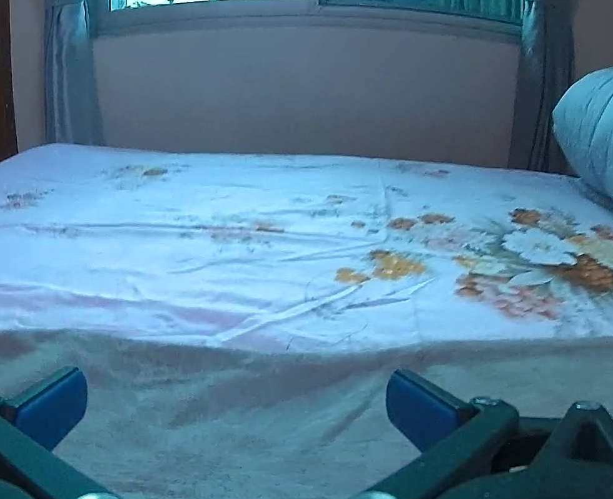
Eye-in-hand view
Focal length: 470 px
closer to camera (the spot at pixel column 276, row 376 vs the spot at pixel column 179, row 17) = The spot at pixel column 276, row 376
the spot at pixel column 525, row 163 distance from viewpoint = 1.46 m
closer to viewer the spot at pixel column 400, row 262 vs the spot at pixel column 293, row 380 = The spot at pixel column 293, row 380
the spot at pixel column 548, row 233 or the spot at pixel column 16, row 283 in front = The spot at pixel column 16, row 283
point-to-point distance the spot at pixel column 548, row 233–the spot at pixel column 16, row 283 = 0.73 m
